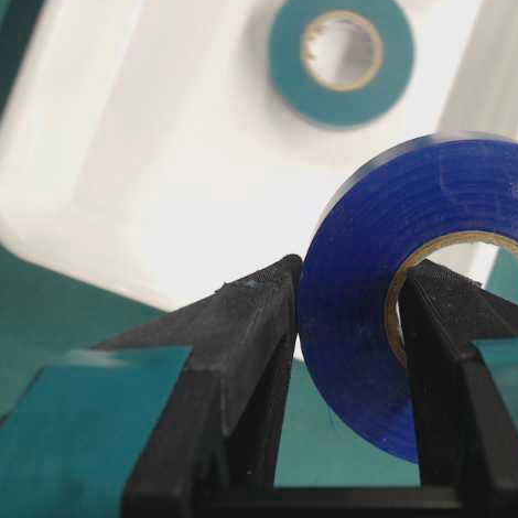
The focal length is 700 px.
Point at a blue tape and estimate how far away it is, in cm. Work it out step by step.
Location: (326, 105)
Endpoints: (270, 57), (412, 57)
Apparent span = 412 - 270 = 142 px
Real span ~ 6.7 cm
Distance = focal length * real span / apparent span = 700 * 6.7 / 142 = 33.0 cm
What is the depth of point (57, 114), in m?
0.327
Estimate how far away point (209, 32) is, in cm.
34.6
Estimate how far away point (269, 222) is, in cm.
34.9
